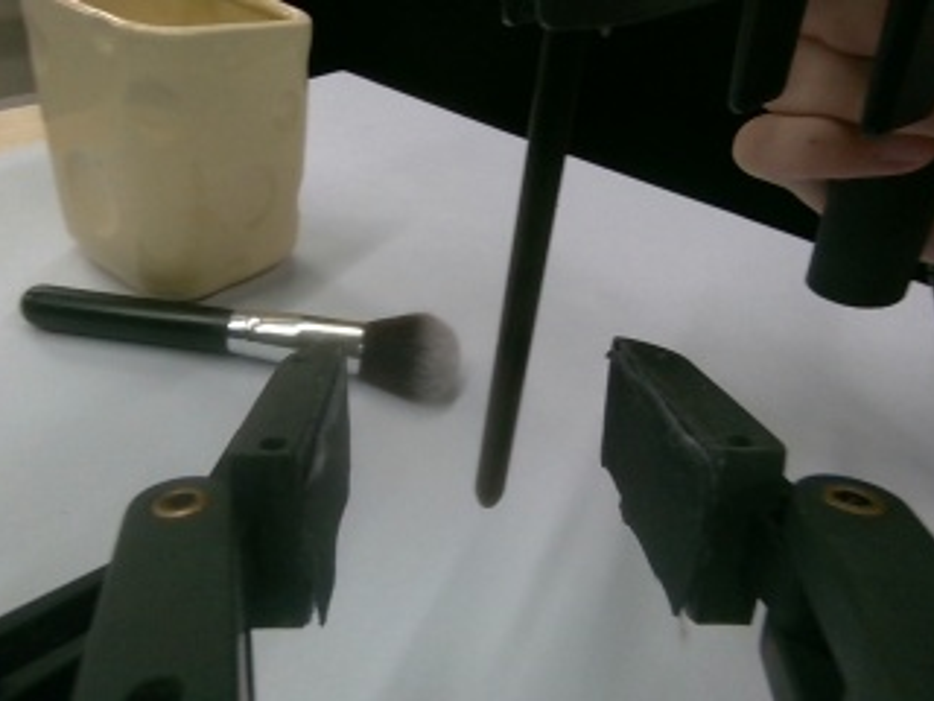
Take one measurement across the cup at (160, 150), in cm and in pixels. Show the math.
Real size ≈ 9.5 cm
Opposite edges: (51, 150), (302, 150)
Size in the image = 302 - 51 = 251 px
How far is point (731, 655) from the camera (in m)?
0.185
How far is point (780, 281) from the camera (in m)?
0.383
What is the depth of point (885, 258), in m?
0.155
